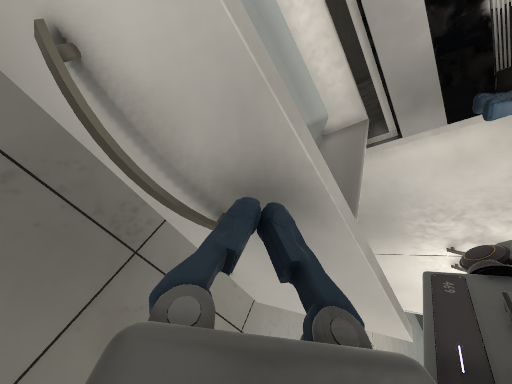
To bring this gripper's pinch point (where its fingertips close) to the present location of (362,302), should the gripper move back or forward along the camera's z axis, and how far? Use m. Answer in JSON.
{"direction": "forward", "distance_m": 0.077}

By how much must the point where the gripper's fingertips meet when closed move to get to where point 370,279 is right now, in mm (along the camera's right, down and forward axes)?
(94, 60, 44)

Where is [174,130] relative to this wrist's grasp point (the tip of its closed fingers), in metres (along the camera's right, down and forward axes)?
(-0.060, -0.057, 0.020)

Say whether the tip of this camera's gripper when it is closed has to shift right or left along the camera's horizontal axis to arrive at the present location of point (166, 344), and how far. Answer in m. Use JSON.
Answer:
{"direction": "left", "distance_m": 0.019}

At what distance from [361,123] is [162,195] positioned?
0.600 metres

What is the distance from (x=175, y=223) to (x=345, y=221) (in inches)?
8.48

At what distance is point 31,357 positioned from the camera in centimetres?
39.5

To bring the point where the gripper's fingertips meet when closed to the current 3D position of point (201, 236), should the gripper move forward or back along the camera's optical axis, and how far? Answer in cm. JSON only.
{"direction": "forward", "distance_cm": 13.7}

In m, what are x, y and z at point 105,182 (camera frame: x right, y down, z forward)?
(-0.405, -0.026, 0.536)

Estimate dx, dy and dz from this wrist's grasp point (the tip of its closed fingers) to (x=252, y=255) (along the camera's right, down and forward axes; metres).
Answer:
(-0.006, 0.061, 0.111)

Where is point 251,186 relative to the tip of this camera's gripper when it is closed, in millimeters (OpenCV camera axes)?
(-5, -17, 27)

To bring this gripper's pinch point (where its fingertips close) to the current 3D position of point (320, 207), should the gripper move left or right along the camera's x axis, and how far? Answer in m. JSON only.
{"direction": "right", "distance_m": 0.042}

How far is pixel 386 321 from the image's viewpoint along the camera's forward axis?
206mm

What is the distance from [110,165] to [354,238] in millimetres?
260

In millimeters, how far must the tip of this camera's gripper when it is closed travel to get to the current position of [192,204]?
110

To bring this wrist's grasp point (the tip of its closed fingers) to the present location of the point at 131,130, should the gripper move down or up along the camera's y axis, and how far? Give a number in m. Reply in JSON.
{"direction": "up", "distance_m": 0.064}

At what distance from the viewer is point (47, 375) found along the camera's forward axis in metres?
0.406

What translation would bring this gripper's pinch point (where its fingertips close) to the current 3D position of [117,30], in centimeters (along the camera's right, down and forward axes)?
(-7.6, -10.0, -1.5)

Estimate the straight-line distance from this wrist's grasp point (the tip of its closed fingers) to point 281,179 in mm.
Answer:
28

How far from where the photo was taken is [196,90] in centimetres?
11.2
